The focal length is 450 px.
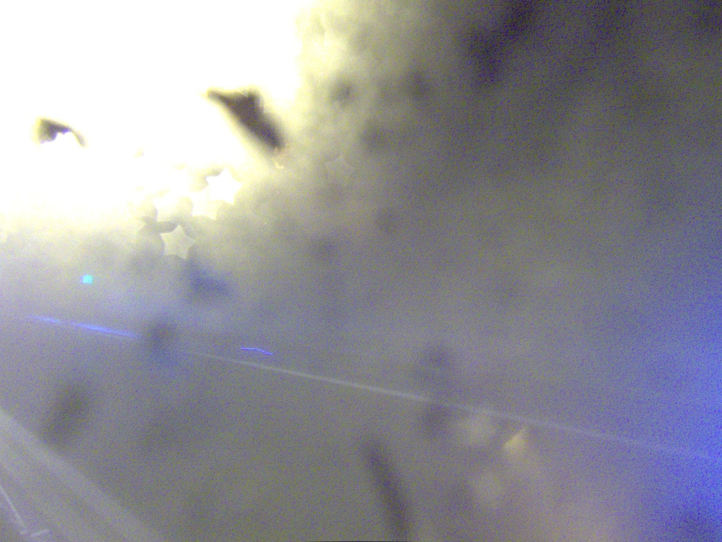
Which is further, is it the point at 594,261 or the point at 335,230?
the point at 335,230

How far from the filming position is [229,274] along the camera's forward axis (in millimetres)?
11175

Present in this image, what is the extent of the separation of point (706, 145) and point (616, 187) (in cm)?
96

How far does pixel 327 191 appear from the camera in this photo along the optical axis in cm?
872

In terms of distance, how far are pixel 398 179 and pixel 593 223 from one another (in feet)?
10.3

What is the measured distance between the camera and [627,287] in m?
5.50

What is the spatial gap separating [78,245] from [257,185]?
12067mm

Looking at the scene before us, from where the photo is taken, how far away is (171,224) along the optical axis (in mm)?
13038

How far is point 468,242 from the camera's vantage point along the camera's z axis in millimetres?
6923

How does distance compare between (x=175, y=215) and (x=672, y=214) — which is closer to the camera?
(x=672, y=214)

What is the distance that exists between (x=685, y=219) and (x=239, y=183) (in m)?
8.67

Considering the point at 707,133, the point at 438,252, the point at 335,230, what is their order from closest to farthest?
1. the point at 707,133
2. the point at 438,252
3. the point at 335,230

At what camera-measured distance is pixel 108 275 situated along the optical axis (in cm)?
1631

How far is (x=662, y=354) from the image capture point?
5.16m

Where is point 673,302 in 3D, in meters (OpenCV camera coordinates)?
(3.59, 0.35, 5.17)

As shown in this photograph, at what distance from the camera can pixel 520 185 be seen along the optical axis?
20.7 ft

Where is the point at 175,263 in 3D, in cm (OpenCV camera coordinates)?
(-538, -21, 1303)

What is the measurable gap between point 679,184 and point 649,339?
5.75ft

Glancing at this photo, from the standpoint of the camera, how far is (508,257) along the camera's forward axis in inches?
256

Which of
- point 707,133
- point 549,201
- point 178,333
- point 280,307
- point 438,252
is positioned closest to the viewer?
point 707,133

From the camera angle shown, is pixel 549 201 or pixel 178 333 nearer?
pixel 549 201

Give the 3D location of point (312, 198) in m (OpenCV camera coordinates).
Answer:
(-0.98, -1.42, 9.15)

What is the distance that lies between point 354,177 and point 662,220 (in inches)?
193
